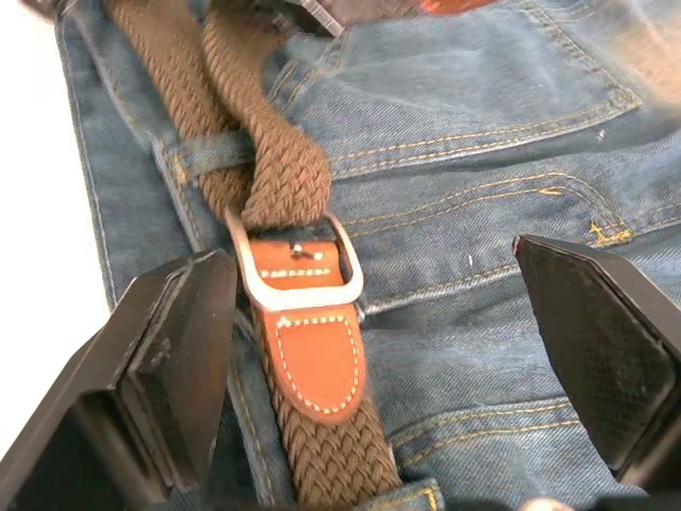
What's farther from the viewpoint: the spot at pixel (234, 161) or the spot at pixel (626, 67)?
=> the spot at pixel (626, 67)
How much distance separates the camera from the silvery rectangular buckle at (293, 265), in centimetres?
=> ~12.2 centimeters
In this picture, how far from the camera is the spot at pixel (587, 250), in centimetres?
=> ~8.0 centimeters
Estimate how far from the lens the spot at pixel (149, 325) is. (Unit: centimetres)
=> ~6.4 centimeters
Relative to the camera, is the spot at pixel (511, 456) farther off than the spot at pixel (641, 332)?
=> yep
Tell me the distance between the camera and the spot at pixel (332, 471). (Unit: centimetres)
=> ~9.8 centimeters
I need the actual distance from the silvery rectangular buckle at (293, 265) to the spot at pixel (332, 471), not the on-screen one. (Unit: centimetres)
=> ~5.5 centimeters
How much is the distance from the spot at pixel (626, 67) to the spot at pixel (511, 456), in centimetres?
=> ~22.7 centimeters
